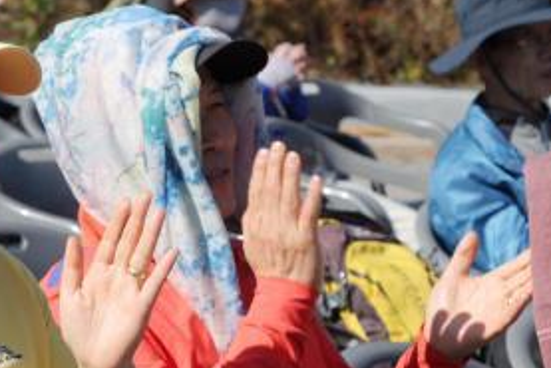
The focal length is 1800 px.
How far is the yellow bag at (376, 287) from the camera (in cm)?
420.7
